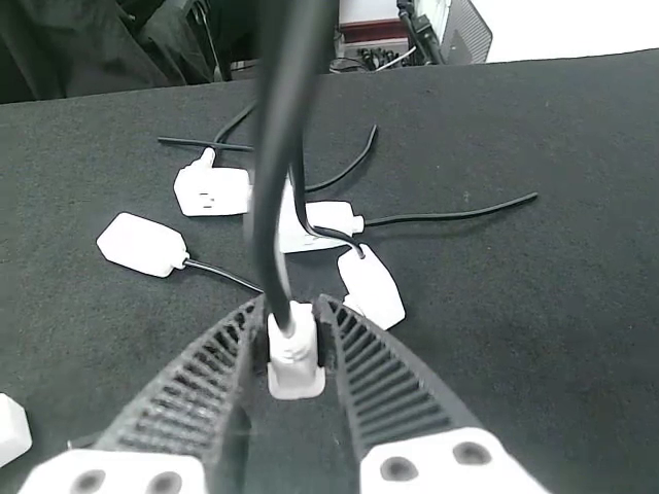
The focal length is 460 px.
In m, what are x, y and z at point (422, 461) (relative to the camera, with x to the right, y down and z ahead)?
(0.013, 0.036, 0.078)

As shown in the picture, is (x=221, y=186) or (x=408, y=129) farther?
(x=408, y=129)

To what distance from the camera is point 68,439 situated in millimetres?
237

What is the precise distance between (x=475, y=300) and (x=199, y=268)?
0.169m

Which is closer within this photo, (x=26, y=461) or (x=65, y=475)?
(x=65, y=475)

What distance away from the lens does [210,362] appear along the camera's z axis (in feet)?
0.350

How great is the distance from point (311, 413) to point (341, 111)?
227mm

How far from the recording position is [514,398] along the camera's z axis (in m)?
0.243

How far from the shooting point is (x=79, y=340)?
266 millimetres

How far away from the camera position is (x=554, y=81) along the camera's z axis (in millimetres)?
375

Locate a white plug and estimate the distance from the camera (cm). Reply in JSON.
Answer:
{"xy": [296, 368], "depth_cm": 12.3}

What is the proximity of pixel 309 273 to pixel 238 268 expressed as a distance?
45 mm

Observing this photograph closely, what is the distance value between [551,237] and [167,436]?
0.270m

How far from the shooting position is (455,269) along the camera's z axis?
28.5 cm

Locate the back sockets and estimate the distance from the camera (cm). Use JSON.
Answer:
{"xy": [211, 189], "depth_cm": 30.2}

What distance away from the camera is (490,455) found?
0.079 metres

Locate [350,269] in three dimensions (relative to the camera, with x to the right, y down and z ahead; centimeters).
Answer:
(0.5, 1.2, 26.5)

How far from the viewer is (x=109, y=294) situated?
282mm

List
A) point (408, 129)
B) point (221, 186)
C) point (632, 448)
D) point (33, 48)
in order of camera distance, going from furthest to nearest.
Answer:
point (33, 48)
point (408, 129)
point (221, 186)
point (632, 448)
